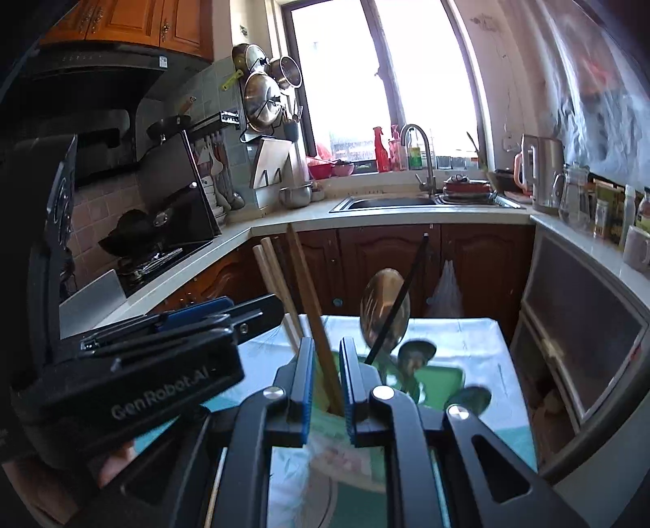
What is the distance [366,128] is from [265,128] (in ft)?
1.914

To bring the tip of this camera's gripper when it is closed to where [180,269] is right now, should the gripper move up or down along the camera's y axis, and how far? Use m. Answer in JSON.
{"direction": "up", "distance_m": 0.063}

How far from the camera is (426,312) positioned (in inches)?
34.88

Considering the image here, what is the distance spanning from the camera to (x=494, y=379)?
266mm

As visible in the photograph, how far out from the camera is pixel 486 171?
1.035 meters

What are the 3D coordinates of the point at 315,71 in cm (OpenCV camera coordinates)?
(-6.2, -124.8, 110.6)

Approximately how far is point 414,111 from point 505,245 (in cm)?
92.0

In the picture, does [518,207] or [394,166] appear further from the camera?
[394,166]

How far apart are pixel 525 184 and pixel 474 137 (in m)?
0.491

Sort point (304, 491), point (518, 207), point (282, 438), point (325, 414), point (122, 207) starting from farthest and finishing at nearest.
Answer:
point (122, 207)
point (518, 207)
point (304, 491)
point (325, 414)
point (282, 438)

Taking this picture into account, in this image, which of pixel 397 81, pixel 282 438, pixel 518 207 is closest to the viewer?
pixel 282 438

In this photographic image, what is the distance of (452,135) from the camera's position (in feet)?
3.558

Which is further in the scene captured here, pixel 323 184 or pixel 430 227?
pixel 323 184

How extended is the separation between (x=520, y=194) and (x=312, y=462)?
1.217m

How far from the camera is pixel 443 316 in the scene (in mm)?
847

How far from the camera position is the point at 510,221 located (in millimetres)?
657

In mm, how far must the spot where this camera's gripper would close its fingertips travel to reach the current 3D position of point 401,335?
66

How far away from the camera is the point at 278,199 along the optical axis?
1.127m

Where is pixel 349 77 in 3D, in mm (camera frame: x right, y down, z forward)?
(136, -1173, 1087)

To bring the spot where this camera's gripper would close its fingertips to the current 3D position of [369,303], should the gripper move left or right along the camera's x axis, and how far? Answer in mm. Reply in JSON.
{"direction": "right", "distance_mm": 33}

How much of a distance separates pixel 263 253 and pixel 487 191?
1003 millimetres

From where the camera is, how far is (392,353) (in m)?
0.169

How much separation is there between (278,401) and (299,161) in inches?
53.34

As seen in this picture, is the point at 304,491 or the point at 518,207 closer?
the point at 304,491

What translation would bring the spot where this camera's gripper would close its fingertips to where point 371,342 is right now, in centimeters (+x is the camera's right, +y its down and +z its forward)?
(3.2, 1.0, 4.8)

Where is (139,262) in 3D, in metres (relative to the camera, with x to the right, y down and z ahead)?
(-0.616, -0.056, 0.653)

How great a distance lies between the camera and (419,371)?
6.25 inches
